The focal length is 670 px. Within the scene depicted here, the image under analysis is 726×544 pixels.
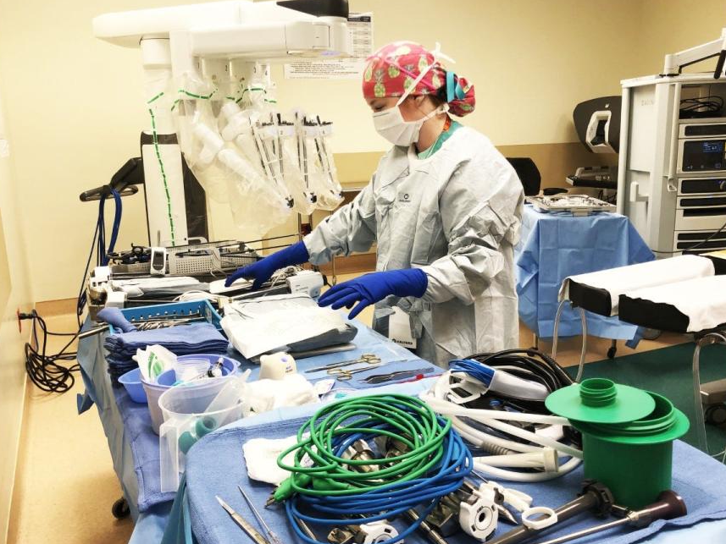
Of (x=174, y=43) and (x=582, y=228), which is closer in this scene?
(x=174, y=43)

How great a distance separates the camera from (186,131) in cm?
244

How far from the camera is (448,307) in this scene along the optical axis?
1.97 meters

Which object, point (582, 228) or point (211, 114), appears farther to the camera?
point (582, 228)

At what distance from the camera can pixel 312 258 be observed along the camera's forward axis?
2309mm

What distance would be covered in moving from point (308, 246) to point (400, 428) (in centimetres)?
137

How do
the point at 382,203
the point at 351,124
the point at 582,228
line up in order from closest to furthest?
the point at 382,203 → the point at 582,228 → the point at 351,124

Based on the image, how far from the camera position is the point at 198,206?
2.79 metres

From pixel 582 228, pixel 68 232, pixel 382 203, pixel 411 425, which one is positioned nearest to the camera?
pixel 411 425

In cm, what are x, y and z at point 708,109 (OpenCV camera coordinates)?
(210, -99, 409)

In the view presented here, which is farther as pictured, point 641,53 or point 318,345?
point 641,53

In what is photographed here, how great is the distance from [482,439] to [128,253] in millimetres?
1860

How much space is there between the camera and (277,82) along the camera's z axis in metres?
5.36

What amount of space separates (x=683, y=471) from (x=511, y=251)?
3.65ft

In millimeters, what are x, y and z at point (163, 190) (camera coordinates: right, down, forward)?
(-796, -323, 2645)

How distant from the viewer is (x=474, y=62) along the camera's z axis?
5814mm

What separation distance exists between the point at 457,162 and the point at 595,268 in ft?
6.89

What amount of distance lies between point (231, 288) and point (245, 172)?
17.9 inches

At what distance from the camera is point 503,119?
19.7 feet

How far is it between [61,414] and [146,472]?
237cm

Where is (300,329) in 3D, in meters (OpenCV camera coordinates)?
(-0.16, 0.15, 1.68)

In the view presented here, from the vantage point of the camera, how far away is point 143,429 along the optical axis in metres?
1.31

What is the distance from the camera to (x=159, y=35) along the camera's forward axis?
2550 millimetres
